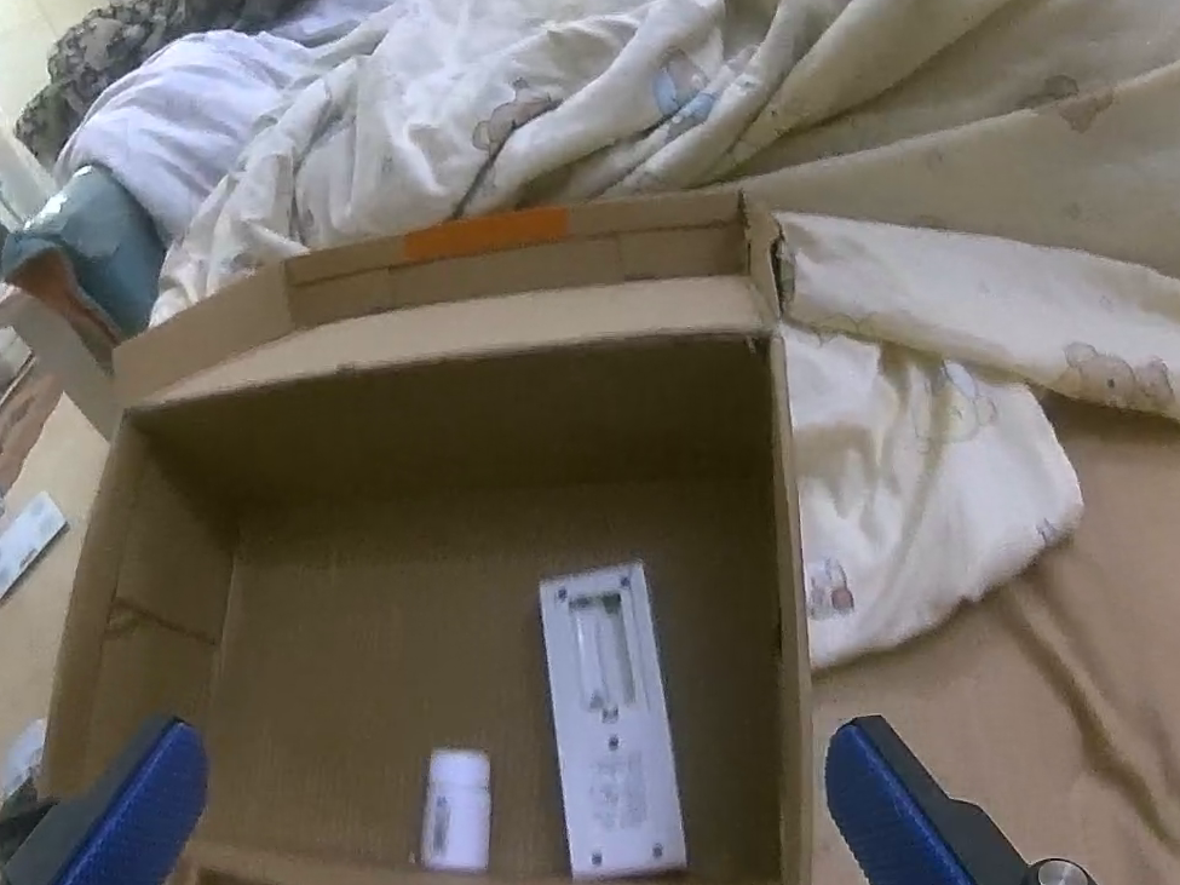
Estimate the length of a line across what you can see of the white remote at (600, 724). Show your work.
Physical span ≈ 4.4 cm
Edges: (554, 730), (668, 716)
Span in pixels = √((668 − 554)² + (730 − 716)²) = 115 px
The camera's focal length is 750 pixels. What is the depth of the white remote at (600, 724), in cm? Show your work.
Distance from the camera = focal length × physical span / span in pixels = 750 × 4.4 / 115 = 28.7 cm
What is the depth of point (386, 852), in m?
0.293
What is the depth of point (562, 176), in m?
0.414
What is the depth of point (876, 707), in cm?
27.1
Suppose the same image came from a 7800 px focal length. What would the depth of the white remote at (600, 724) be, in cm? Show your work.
Distance from the camera = focal length × physical span / span in pixels = 7800 × 4.4 / 115 = 298.4 cm
